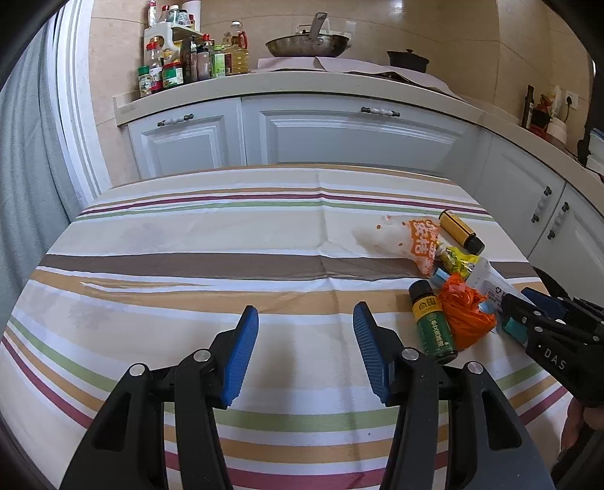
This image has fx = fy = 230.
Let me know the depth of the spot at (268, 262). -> Around 21.1cm
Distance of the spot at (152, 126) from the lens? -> Around 50.9cm
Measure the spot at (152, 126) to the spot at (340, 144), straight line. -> Around 58.7cm
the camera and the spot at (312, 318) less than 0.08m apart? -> No
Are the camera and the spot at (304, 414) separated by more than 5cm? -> Yes
